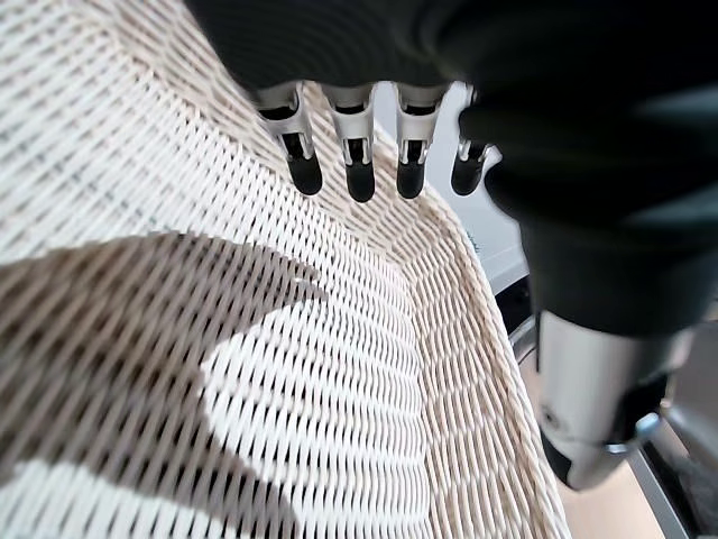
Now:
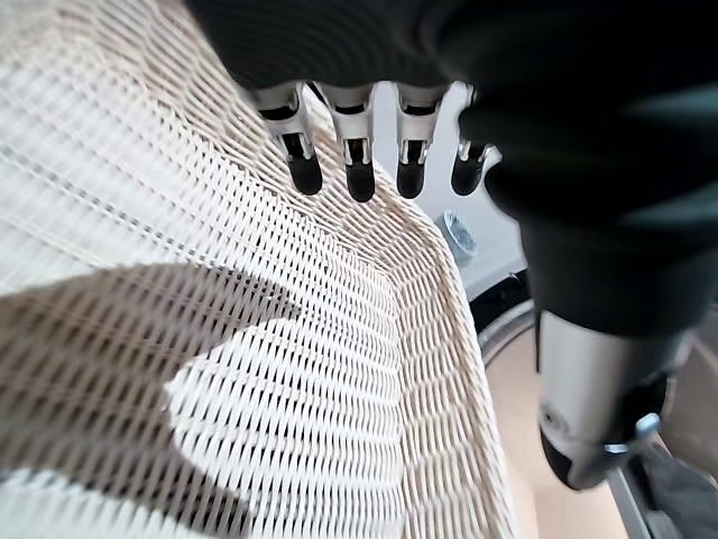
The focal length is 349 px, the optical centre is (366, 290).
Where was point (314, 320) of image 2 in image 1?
[321, 317]
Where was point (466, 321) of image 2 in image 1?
[494, 318]
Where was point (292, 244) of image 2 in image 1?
[293, 229]
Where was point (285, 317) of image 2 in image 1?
[286, 312]
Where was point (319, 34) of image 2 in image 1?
on the gripper
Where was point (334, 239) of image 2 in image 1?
[341, 227]
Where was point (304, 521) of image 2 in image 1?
out of view
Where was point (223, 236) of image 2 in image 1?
[209, 213]
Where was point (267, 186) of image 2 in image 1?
[264, 163]
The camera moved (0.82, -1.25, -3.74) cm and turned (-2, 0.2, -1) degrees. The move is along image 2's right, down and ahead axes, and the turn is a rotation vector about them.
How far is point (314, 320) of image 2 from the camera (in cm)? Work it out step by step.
Match in image 1: (321, 317)
Lens distortion: small
Without the rotation = (321, 317) rotated by (2, -0.2, 1) degrees = (319, 304)
Shift in y = 304 − 320 = -16 px
Pixels from centre = 304 − 290 = 14 px
Depth = (focal length × move down − pixels from centre × move ahead) / shift = (349 × (-1.25) − 14 × (-3.74)) / (-16) = (-436.25 − (-52.36)) / (-16) = -383.89 / (-16) = 24.0 cm
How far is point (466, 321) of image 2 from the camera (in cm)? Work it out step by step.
Match in image 1: (494, 318)
Lens distortion: small
Without the rotation = (494, 318) rotated by (2, -0.2, 1) degrees = (492, 308)
Shift in x = 492 − 466 = 26 px
Pixels from centre = 492 − 366 = 126 px
Depth = (focal length × move right − pixels from centre × move ahead) / shift = (349 × 0.82 − 126 × (-3.74)) / 26 = (286.18 − (-471.24)) / 26 = 757.42 / 26 = 29.1 cm
